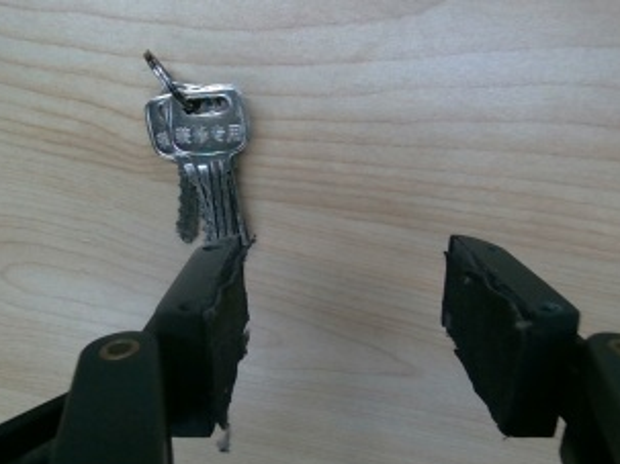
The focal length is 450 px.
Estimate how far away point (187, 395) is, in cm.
7.3
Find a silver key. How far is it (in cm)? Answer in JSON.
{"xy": [197, 117], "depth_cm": 13.6}
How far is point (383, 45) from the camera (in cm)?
13.5
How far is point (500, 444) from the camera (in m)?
0.159
